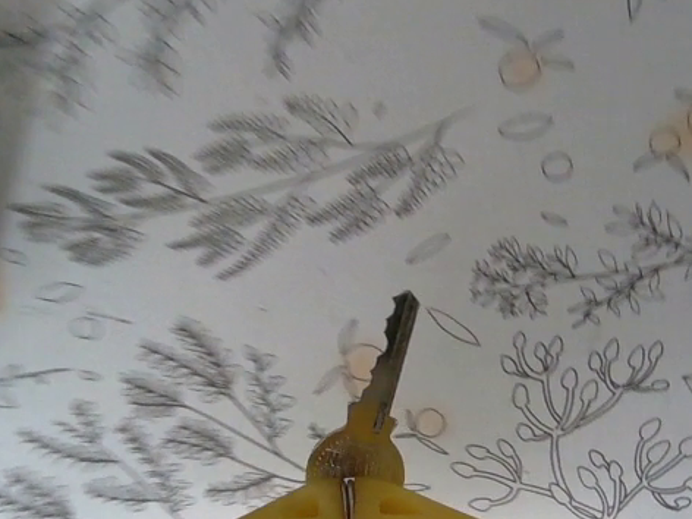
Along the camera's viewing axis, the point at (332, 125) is 13 cm out.
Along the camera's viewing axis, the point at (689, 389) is 12 cm out.
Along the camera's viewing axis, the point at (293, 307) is 13 cm out.
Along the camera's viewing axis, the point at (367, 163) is 13 cm out.
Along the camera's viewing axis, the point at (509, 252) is 13 cm out.
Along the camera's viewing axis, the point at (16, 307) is 14 cm out.
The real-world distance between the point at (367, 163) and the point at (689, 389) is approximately 9 cm.
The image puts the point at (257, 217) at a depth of 13 cm.
